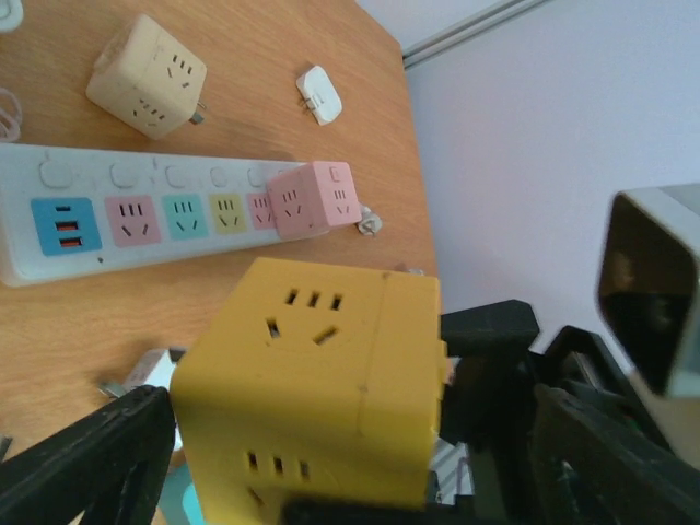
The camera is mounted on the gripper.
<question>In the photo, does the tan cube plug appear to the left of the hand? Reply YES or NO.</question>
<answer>YES</answer>
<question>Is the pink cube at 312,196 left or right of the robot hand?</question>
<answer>left</answer>
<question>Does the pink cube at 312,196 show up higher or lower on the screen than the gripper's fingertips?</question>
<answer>higher</answer>
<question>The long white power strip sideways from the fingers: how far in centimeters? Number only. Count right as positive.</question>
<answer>-16.6</answer>
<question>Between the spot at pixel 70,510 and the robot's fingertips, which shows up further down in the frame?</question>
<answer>the spot at pixel 70,510</answer>
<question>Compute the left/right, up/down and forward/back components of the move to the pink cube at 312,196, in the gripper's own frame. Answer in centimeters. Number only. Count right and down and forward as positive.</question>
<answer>-3.5, 4.2, 28.9</answer>
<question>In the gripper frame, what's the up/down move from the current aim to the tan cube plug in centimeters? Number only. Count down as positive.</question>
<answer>-5.5</answer>
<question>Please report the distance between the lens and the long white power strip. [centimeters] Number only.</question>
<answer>26.2</answer>
